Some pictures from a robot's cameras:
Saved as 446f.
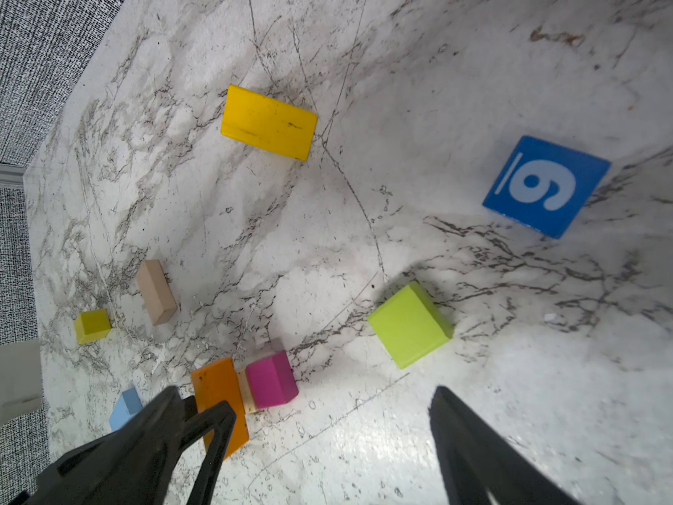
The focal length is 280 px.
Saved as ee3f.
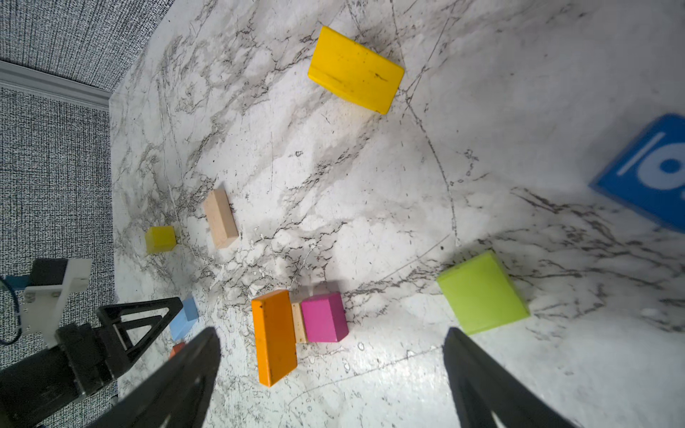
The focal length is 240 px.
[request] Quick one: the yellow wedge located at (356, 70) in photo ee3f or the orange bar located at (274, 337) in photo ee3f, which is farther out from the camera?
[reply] the orange bar
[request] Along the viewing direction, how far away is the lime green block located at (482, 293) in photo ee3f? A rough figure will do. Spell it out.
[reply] one hundred eighteen millimetres
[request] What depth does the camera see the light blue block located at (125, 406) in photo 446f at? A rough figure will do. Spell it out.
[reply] three hundred eleven millimetres
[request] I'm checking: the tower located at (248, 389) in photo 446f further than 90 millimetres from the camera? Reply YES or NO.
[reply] YES
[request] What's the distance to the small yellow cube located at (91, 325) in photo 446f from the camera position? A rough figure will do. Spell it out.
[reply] three hundred thirty-eight millimetres
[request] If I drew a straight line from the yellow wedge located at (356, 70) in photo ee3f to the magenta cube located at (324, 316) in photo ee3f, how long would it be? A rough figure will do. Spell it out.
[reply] one hundred sixty-one millimetres
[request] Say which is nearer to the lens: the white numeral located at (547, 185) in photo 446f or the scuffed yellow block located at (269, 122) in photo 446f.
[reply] the white numeral
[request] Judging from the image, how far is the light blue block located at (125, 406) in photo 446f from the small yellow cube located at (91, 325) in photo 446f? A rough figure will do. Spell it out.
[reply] one hundred eleven millimetres
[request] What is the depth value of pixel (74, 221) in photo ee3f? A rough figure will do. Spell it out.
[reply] six hundred millimetres
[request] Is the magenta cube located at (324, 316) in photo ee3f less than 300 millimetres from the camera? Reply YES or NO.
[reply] YES
